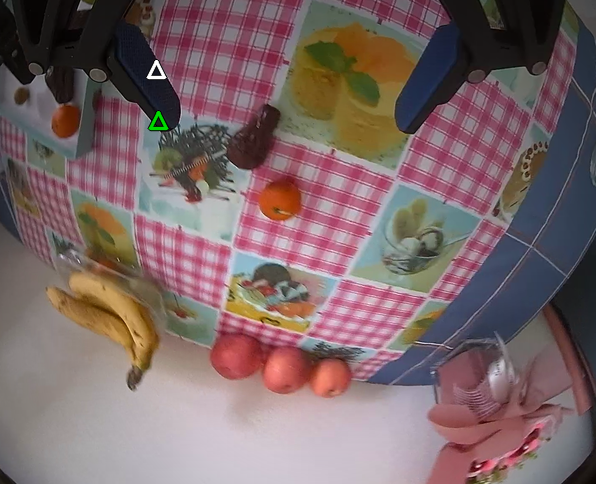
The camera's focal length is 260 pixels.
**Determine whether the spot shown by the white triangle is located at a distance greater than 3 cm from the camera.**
Yes

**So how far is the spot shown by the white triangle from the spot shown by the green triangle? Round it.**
Approximately 2 cm

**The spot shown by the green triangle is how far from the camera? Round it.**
Approximately 8 cm

